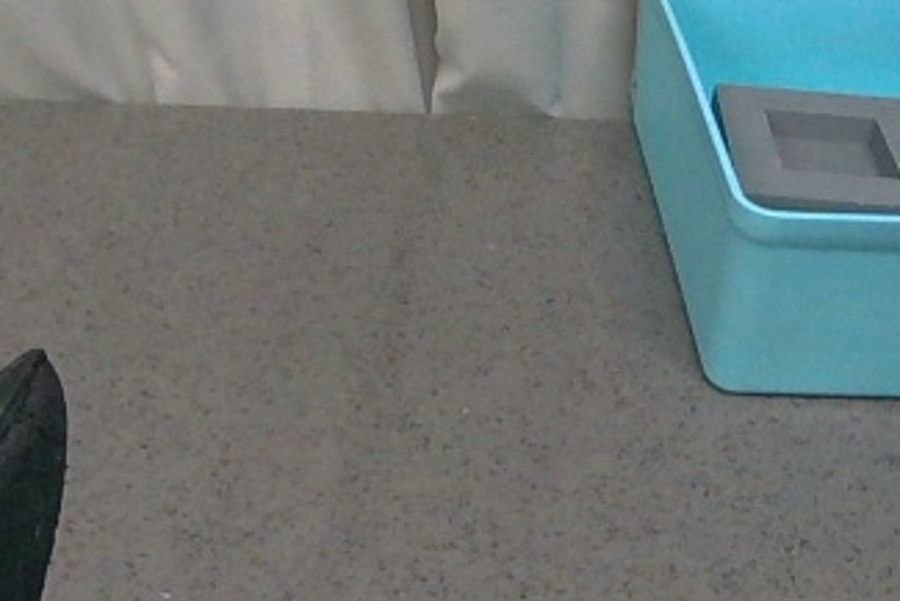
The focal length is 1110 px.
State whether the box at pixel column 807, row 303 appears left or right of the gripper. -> right
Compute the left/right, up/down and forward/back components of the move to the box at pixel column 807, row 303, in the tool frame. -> right by 0.147 m; down by 0.194 m; forward by 0.271 m
